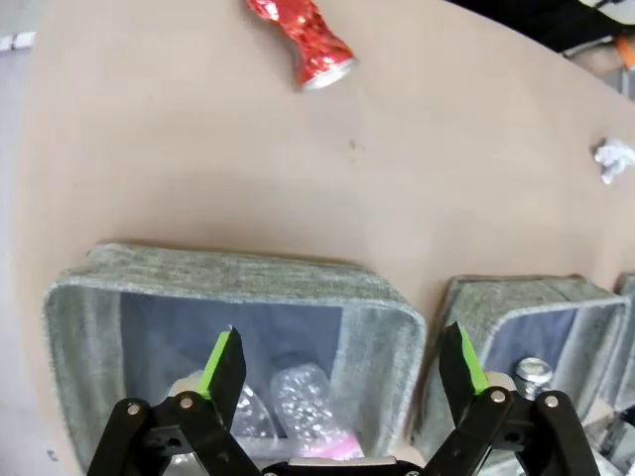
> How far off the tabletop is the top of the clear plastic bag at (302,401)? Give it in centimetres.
Approx. 2.6 cm
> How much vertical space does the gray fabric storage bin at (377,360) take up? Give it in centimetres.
Approx. 9.0 cm
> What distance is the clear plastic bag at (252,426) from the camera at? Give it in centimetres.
Approx. 33.7 cm
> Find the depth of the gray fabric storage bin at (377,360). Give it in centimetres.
Approx. 32.7 cm
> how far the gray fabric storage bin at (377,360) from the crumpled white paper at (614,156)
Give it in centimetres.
Approx. 40.2 cm
